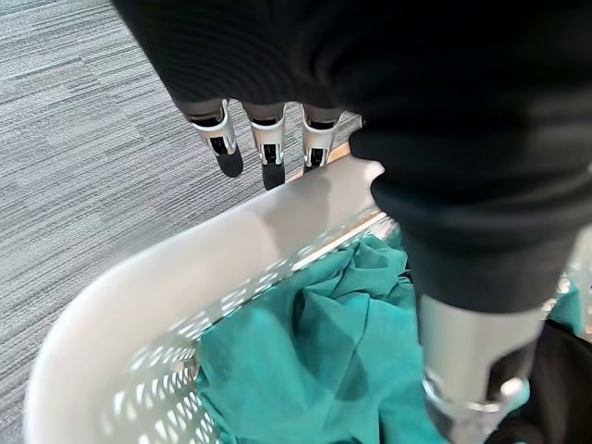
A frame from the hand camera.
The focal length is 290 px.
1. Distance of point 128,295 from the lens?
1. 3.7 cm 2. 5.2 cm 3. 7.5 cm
3.
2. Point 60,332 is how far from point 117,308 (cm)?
1.3 cm
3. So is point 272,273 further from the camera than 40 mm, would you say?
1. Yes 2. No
1.
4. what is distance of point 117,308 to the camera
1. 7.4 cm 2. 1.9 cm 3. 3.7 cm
1.
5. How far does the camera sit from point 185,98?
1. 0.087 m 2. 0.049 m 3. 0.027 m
1.
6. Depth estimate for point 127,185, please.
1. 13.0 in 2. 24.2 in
2.
